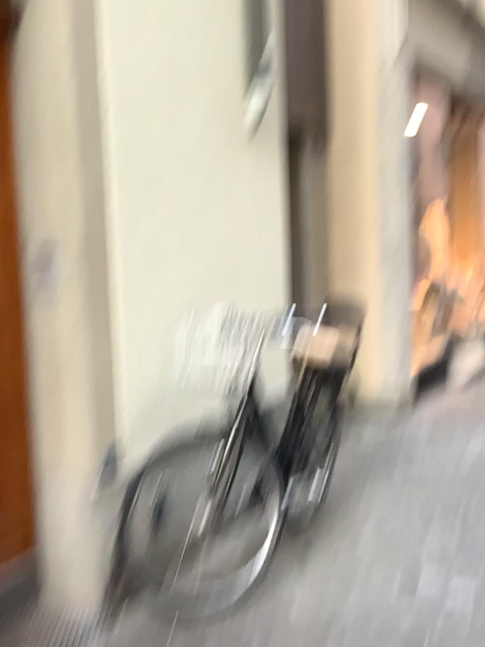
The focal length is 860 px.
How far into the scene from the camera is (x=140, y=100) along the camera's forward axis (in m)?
3.42

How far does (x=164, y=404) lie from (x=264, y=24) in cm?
211

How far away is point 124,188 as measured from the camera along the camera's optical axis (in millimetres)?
3341

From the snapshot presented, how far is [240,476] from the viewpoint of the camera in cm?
441

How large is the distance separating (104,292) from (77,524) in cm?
85

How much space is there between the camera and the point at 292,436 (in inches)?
174

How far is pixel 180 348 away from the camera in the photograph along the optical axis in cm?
361

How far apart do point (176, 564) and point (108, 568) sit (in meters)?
0.58

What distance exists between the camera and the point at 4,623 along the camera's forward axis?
3121 mm

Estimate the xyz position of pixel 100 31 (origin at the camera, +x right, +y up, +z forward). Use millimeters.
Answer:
(-514, 1056, 3095)

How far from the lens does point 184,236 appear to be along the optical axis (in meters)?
3.75

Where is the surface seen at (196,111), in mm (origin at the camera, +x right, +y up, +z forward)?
(-207, 954, 3849)

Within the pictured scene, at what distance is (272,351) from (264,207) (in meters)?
0.77

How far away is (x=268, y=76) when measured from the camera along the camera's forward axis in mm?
4522

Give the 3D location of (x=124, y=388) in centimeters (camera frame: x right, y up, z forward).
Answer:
(-46, -25, 335)

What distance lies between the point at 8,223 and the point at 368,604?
203 cm

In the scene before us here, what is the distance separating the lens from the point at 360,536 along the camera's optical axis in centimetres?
415
